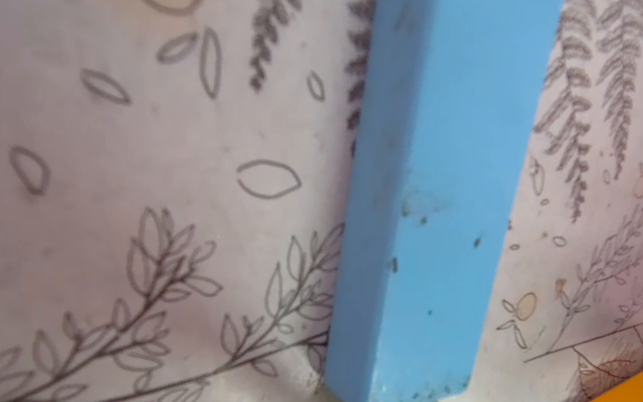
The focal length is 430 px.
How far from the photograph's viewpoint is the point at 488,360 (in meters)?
0.106

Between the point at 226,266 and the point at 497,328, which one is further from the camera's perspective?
the point at 497,328

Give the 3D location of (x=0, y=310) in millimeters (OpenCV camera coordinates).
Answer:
(-39, 13, 55)

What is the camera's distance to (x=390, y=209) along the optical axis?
0.066 m

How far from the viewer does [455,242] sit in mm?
72

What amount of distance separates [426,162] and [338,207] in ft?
0.057

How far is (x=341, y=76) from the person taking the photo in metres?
0.072

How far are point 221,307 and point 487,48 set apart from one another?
55mm

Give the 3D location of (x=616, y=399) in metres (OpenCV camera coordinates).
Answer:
(0.110, 0.069, 0.142)

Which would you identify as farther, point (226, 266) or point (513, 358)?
point (513, 358)

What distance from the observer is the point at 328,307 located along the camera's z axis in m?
0.078

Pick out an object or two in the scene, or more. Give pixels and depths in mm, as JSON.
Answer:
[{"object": "light blue block", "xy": [450, 149], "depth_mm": 68}]

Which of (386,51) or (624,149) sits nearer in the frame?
(386,51)

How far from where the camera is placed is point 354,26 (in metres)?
0.072

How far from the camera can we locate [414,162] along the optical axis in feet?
0.212

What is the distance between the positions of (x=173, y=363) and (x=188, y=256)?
0.053 ft

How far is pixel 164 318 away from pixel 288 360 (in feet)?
0.077

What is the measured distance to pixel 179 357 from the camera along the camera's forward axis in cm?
6.6
